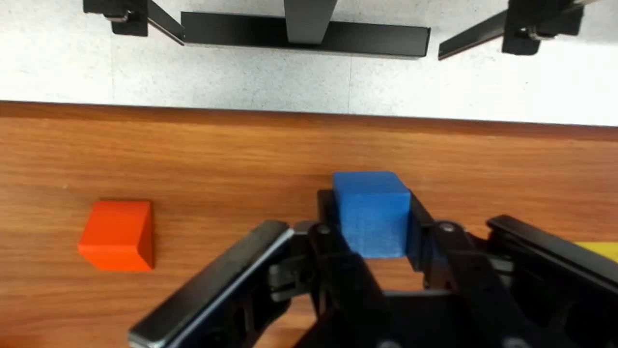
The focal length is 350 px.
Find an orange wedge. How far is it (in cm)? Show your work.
Location: (116, 237)
Opposite edges: (115, 200), (115, 270)
Size in pixels = 270 − 200 = 70 px
Actual size ≈ 3.8 cm
Depth = focal length × actual size / size in pixels = 350 × 3.8 / 70 = 19.0 cm
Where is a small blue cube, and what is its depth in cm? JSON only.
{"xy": [373, 219], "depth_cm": 14.5}
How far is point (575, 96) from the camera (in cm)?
85.8
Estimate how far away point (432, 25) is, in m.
0.824
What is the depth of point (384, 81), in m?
0.847
